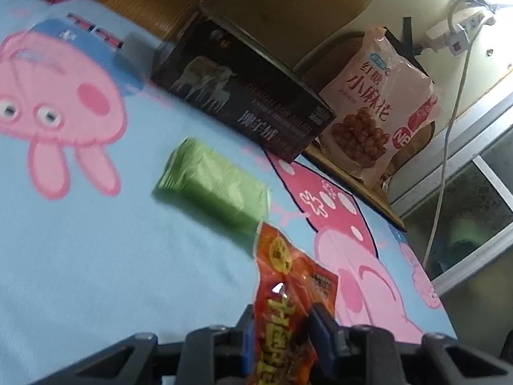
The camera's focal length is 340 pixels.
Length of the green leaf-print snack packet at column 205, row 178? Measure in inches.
Roughly 3.1in.
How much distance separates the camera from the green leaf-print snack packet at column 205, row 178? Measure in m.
Roughly 0.211m.
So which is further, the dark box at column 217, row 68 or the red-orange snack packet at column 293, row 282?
The dark box.
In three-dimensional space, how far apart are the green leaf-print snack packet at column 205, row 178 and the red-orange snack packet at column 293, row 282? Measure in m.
Roughly 0.100m.
